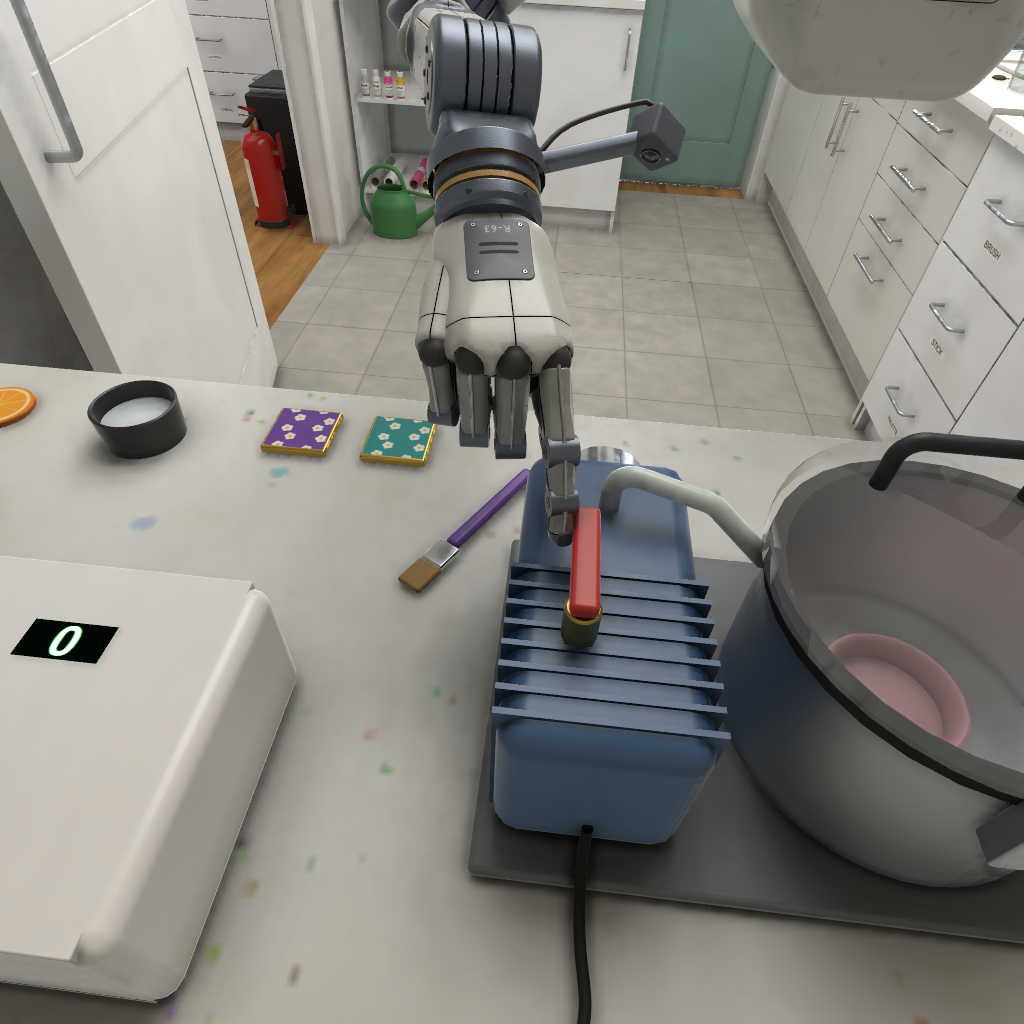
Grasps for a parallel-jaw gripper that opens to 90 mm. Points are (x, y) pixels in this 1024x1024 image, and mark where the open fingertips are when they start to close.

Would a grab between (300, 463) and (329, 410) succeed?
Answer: Yes

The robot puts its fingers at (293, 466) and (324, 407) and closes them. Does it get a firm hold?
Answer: Yes

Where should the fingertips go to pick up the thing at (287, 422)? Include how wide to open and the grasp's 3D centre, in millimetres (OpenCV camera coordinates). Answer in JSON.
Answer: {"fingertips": [[261, 431], [347, 438]], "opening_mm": 81, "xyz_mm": [-192, -71, 602]}

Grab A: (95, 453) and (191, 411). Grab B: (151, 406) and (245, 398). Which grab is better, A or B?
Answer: A

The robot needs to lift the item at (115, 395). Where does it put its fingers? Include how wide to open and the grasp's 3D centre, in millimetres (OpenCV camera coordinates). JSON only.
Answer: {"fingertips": [[92, 448], [196, 416]], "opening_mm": 90, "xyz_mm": [-333, -73, 593]}

